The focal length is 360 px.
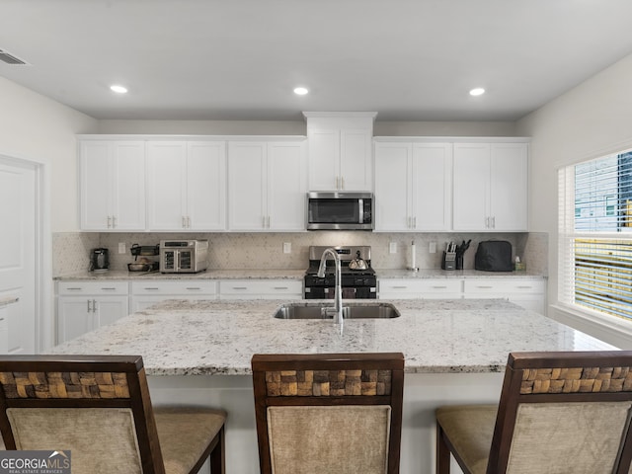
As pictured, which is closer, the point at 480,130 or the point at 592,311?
the point at 592,311

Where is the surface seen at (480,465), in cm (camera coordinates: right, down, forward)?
(52, 73, 116)

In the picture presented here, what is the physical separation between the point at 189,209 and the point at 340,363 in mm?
3479

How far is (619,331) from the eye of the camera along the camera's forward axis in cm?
276

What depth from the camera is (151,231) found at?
4.02 m

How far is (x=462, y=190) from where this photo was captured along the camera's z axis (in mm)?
4059

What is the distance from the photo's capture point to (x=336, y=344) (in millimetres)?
1471

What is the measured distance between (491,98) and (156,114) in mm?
3534

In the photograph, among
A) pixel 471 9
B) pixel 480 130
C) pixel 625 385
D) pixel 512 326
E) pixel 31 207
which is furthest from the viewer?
pixel 480 130

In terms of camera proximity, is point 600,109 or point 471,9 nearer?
point 471,9

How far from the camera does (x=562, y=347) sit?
4.68 ft

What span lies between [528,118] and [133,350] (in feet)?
14.5

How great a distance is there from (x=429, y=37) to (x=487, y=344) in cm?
201

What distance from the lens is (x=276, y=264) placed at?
4.38m

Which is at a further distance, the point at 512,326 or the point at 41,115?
the point at 41,115

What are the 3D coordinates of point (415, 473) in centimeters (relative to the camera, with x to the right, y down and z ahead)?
(42, 100, 154)

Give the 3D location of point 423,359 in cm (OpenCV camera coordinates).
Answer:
(38, 43, 128)

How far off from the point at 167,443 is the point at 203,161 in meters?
3.27

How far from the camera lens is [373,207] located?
400cm

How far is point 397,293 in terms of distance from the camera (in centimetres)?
383

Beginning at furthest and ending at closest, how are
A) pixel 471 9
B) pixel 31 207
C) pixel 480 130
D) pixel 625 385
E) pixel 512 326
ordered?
pixel 480 130, pixel 31 207, pixel 471 9, pixel 512 326, pixel 625 385

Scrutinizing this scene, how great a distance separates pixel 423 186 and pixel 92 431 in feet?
12.2

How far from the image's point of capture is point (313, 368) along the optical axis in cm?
95
